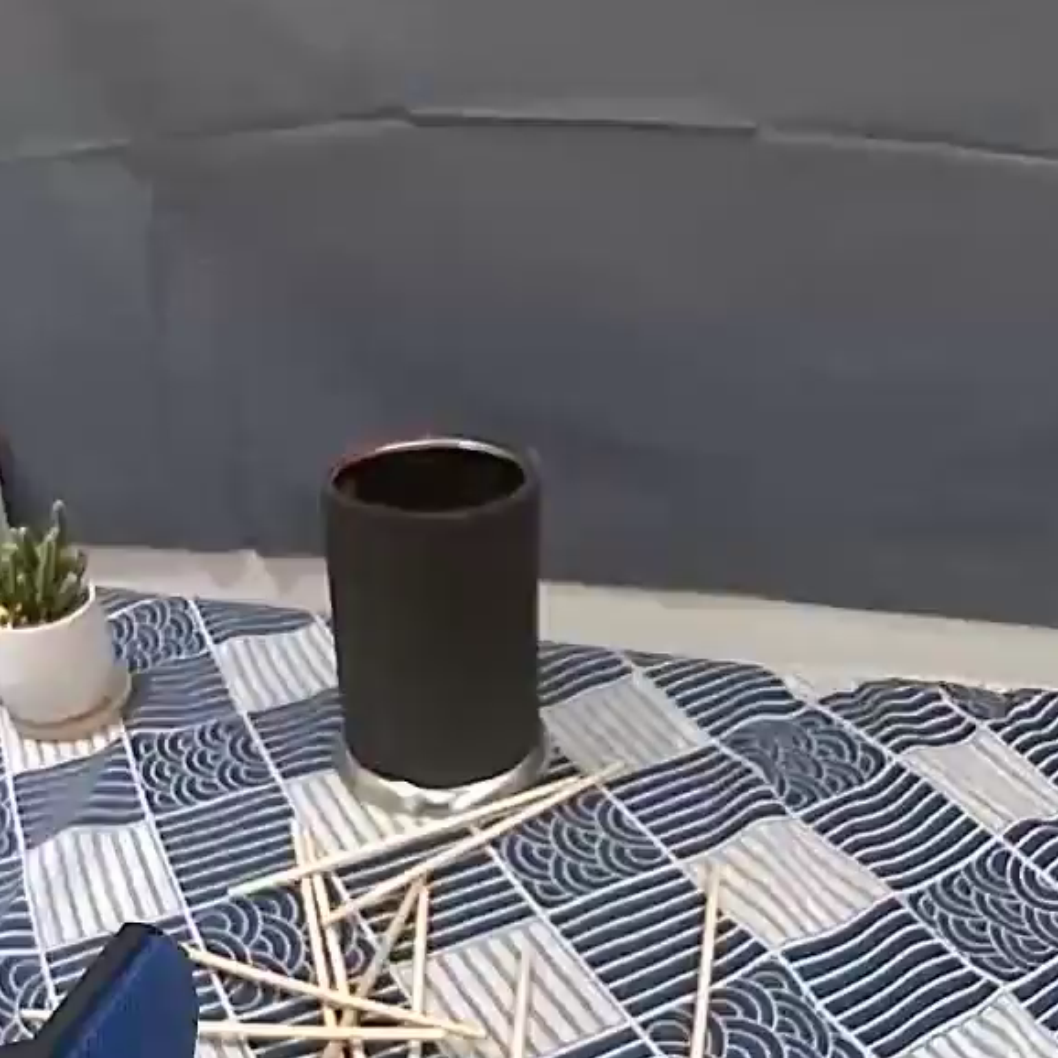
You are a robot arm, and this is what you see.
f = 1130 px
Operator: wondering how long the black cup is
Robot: Approximately 7.3 inches.
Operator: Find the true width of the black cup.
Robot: Approximately 3.9 inches.
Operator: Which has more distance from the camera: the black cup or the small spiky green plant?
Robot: The small spiky green plant.
